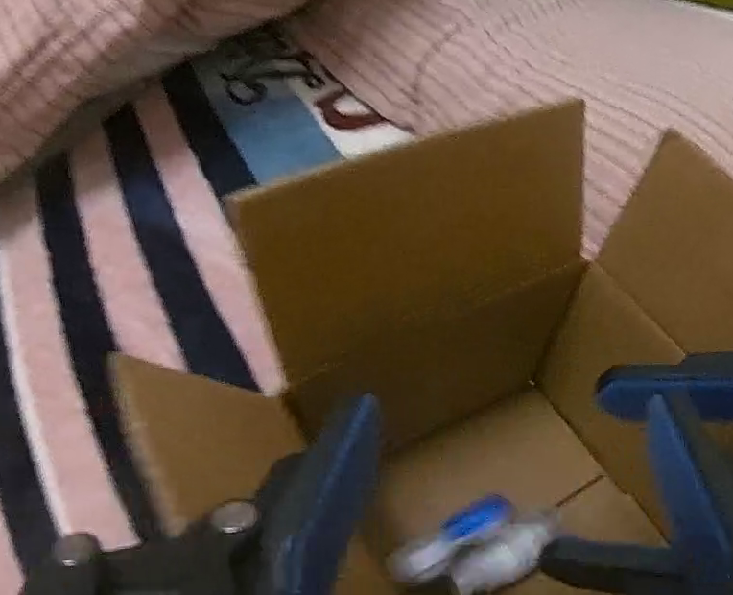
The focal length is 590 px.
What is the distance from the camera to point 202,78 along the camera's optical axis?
0.49 m

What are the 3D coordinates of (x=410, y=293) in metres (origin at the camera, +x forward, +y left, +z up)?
(0.200, -0.015, 0.001)

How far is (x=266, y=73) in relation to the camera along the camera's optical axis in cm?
48.6

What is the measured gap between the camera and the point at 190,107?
0.46m

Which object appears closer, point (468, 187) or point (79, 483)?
point (468, 187)

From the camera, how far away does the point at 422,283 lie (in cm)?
20.1

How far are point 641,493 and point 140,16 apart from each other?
406mm

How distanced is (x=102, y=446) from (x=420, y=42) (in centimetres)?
35.4

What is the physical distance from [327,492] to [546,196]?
14.8 cm

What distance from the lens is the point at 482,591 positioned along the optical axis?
0.24 m

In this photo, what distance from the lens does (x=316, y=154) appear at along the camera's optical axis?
16.85 inches

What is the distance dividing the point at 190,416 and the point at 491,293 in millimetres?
122

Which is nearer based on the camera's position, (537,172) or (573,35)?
(537,172)

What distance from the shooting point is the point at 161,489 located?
0.12 metres

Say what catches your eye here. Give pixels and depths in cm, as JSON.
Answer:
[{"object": "cardboard box", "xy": [412, 214], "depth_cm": 18.3}]

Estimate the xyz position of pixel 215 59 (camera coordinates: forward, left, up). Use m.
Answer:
(0.504, 0.149, 0.213)

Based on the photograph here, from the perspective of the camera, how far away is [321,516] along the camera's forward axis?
0.09 meters

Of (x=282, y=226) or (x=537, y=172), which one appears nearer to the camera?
(x=282, y=226)
